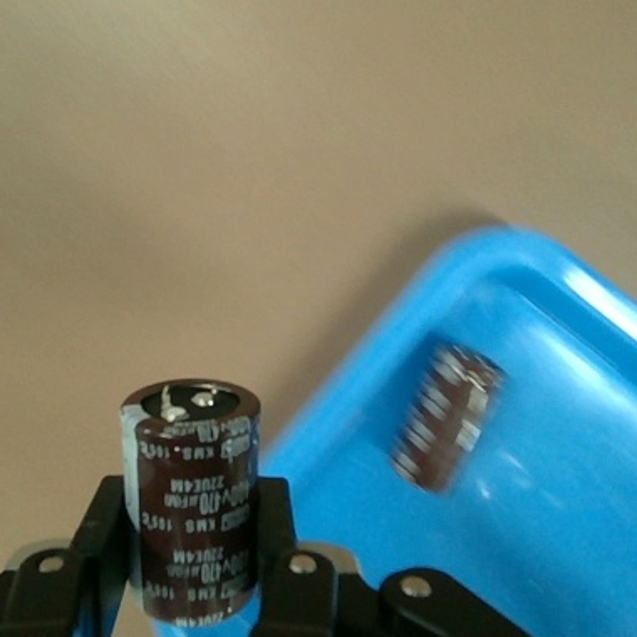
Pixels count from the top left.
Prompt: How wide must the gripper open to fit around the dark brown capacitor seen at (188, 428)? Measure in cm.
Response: 2.6 centimetres

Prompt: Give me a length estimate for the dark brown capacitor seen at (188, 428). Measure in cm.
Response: 5.2 centimetres

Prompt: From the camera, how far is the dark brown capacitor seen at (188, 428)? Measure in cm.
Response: 12.7 centimetres

